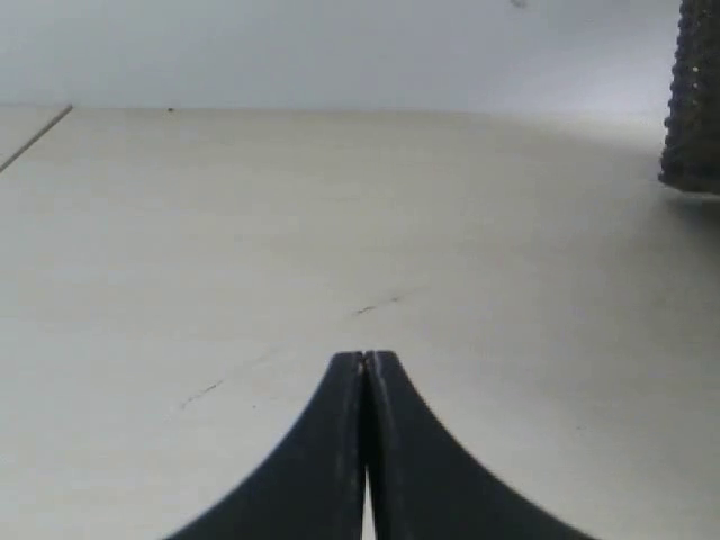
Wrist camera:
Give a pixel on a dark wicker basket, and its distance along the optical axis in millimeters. (691, 100), 413 mm
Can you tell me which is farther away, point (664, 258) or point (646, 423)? point (664, 258)
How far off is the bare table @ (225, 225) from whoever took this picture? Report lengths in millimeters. 462 mm
